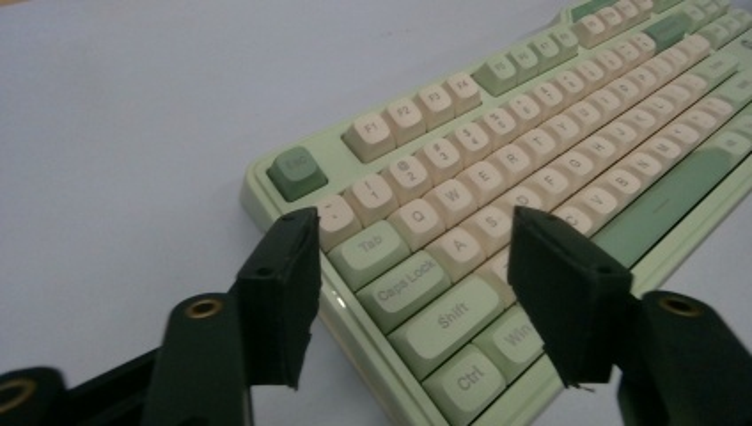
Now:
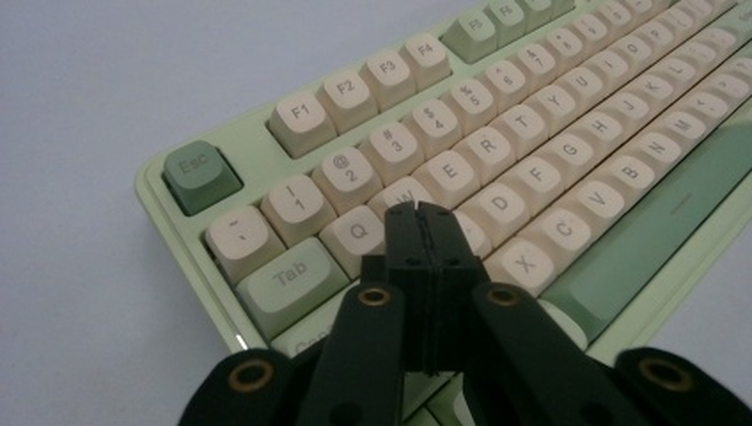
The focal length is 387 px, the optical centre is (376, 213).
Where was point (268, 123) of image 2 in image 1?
[344, 136]
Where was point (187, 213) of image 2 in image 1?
[287, 200]
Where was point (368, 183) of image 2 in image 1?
[423, 182]
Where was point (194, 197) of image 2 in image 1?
[294, 188]
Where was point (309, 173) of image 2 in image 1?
[379, 173]
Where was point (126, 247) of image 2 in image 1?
[225, 230]
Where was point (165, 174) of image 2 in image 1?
[271, 170]
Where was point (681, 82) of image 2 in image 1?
[663, 115]
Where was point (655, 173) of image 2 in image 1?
[641, 182]
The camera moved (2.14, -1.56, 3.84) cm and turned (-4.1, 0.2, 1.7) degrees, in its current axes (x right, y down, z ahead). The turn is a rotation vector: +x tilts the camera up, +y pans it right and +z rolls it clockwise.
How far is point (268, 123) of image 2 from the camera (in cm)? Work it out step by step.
In image 1: (344, 136)
Lens distortion: small
With the camera's turn undone = (344, 136) rotated by (4.1, -0.2, -1.7) degrees = (339, 108)
Disparity in x = 339 - 268 = 71 px
Pixels from centre = 339 - 376 = -37 px
Depth = (focal length * move right - pixels from centre * move ahead) / disparity = (387 * 2.14 - (-37) * 3.84) / 71 = (828.18 - (-142.08)) / 71 = 970.26 / 71 = 13.7 cm
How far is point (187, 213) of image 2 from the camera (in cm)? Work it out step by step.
In image 1: (287, 200)
Lens distortion: small
With the camera's turn undone = (287, 200) rotated by (4.1, -0.2, -1.7) degrees = (284, 175)
Disparity in x = 284 - 187 = 97 px
Pixels from centre = 284 - 376 = -92 px
Depth = (focal length * move right - pixels from centre * move ahead) / disparity = (387 * 2.14 - (-92) * 3.84) / 97 = (828.18 - (-353.28)) / 97 = 1181.46 / 97 = 12.2 cm
